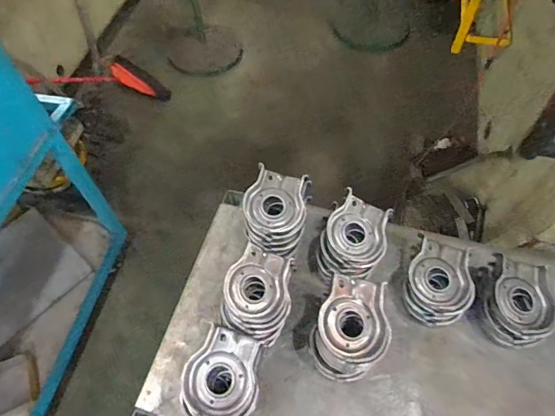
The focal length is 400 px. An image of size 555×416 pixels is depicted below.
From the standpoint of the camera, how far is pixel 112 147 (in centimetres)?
195.3

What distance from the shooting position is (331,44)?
2.118 m

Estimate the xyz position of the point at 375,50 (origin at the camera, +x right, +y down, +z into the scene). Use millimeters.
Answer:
(516, -837, 2108)

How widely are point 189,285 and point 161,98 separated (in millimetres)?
1484

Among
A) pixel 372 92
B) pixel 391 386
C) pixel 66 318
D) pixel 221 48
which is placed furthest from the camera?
pixel 221 48

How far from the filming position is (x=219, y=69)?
2.348 m

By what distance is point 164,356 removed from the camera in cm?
69.0

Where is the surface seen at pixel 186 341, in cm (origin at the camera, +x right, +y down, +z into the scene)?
(-16.4, 24.0, 70.7)

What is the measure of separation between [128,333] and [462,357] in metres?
1.239

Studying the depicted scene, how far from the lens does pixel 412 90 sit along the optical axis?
1.811 meters

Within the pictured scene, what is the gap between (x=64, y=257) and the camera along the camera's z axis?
54.23 inches

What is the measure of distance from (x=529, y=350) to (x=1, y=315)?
1.463 metres

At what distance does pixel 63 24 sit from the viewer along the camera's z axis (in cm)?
186.1

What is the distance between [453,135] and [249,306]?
1.390 meters

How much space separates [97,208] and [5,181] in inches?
16.44

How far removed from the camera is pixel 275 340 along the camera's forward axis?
0.710 metres

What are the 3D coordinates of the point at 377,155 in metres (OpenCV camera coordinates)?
(0.475, -0.250, 1.896)

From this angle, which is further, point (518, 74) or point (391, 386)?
point (518, 74)

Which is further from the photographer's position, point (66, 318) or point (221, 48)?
point (221, 48)

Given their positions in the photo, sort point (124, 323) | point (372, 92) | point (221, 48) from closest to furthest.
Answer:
point (124, 323) → point (372, 92) → point (221, 48)

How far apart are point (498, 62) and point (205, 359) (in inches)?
59.98

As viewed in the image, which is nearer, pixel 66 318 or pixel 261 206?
pixel 261 206

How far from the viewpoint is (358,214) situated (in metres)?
0.732
